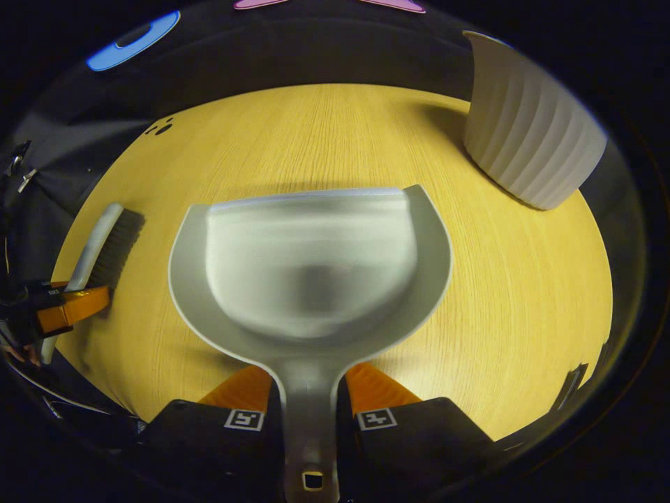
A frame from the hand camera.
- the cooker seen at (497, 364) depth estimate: Can't see any cooker
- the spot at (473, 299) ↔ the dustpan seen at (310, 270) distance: 5.7 in
